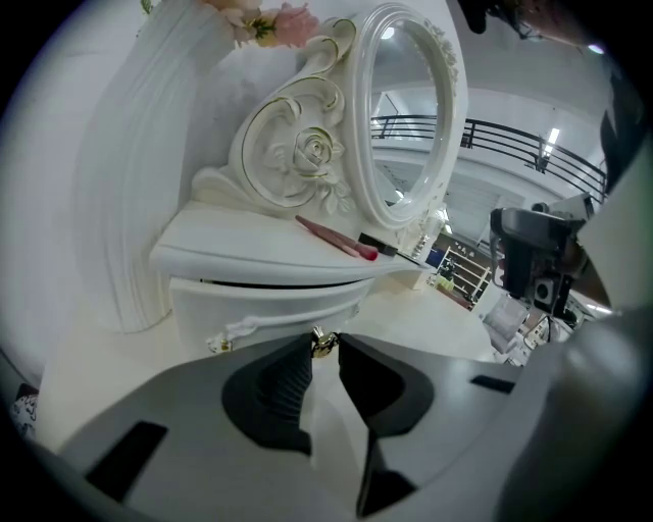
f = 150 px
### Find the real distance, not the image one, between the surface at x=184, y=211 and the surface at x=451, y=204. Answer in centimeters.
About 498.1 cm

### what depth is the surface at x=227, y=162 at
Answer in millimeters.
About 147 mm

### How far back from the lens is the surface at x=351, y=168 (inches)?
About 8.9 in

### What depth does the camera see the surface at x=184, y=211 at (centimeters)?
About 9.5 cm

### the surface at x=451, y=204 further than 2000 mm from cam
Yes

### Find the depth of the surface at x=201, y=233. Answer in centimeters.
About 7.4 cm

